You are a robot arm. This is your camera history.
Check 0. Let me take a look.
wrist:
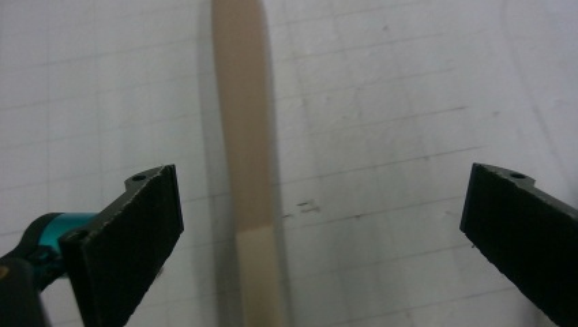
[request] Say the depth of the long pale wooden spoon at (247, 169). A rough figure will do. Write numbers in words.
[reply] Thirteen centimetres.
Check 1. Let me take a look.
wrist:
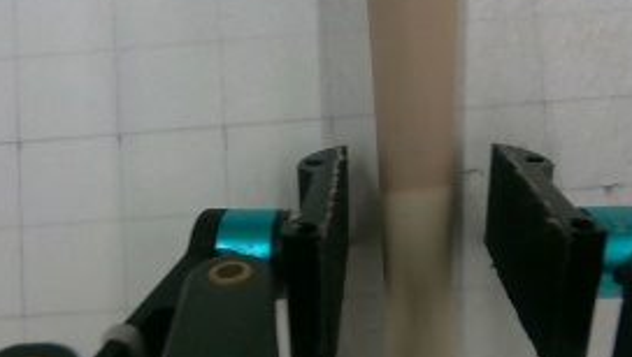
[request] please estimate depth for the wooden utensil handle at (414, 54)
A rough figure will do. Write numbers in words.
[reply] Nine centimetres.
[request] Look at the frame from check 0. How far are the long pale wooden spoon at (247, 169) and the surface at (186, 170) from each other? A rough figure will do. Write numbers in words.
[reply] Three centimetres.
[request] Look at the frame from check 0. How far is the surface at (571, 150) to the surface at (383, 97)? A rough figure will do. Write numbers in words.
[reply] Eight centimetres.
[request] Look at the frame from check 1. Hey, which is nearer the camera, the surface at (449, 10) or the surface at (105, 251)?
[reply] The surface at (449, 10).
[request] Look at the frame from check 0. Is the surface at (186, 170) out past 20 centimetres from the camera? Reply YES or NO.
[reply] NO.
